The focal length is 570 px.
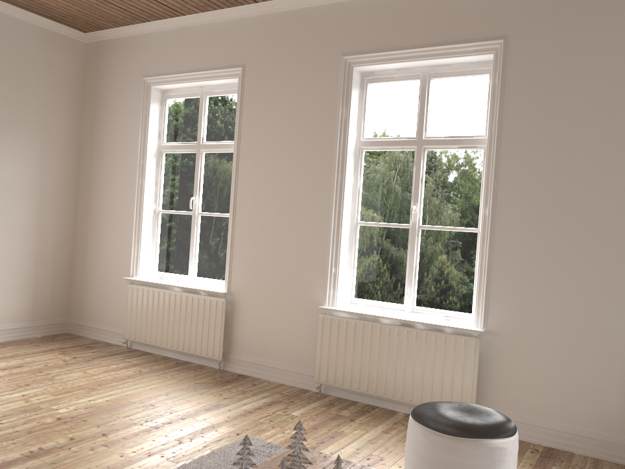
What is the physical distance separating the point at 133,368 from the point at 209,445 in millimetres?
1795

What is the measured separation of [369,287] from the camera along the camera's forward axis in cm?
449

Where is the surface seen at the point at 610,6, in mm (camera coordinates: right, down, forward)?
(1808, -1382, 3506)

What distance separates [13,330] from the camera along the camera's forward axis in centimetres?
547

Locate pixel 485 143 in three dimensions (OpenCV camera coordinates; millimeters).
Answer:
(1214, -636, 4036)

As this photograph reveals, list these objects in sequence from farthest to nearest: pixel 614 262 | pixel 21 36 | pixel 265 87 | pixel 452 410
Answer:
pixel 21 36
pixel 265 87
pixel 614 262
pixel 452 410

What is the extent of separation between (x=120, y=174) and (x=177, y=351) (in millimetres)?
1845

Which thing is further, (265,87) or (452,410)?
(265,87)

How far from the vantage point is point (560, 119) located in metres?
3.63

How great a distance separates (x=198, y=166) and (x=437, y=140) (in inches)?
90.5

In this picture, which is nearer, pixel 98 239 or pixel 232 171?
pixel 232 171

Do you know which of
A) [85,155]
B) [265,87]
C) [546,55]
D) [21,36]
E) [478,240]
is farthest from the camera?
[85,155]

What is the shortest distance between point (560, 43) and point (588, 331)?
180 centimetres

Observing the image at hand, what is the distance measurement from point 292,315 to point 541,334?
187 cm

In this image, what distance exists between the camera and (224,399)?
410 centimetres

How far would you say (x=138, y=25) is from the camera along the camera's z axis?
5.50 metres

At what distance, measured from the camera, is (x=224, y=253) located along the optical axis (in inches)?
206

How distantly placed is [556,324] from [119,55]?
467 centimetres

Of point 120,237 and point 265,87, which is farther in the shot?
point 120,237

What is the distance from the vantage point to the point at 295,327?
458cm

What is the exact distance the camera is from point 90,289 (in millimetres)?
5841

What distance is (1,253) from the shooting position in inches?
210

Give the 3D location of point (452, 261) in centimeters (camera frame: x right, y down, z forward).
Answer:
(101, 20, 417)
